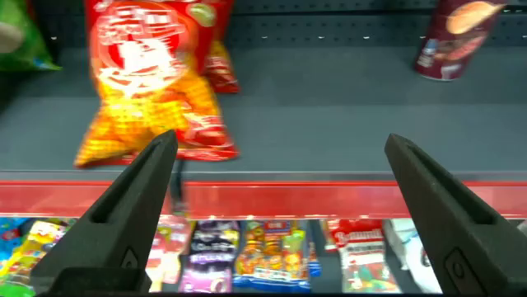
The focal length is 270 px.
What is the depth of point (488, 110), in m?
0.29
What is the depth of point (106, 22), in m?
0.22
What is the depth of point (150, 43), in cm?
21.4
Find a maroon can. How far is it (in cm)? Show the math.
Pixel: (448, 41)
Opposite edges: (431, 19), (479, 46)
Size in pixels = √((479 - 431)² + (46 - 19)²) = 55 px
Real size ≈ 6.1 cm
Distance = focal length × real size / size in pixels = 270 × 6.1 / 55 = 29.9 cm
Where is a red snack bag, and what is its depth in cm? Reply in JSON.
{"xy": [148, 82], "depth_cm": 20.7}
